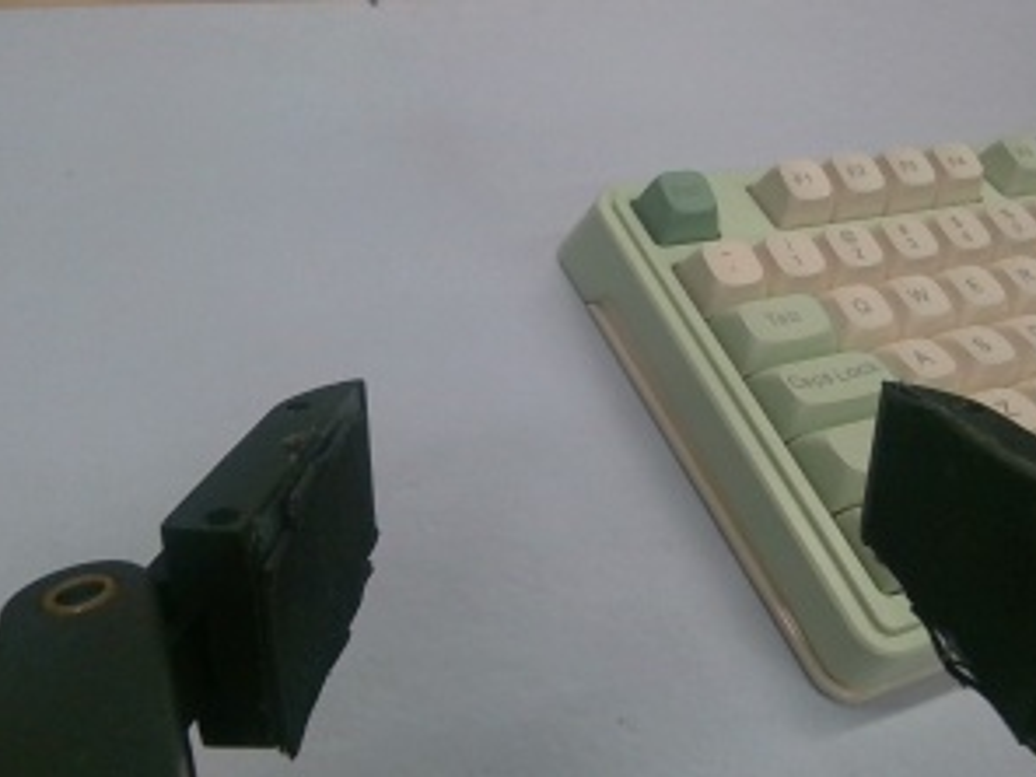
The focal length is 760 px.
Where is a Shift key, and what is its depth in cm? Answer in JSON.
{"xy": [817, 393], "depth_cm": 16.5}
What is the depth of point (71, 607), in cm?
6.5
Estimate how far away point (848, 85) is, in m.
0.35
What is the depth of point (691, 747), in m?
0.14
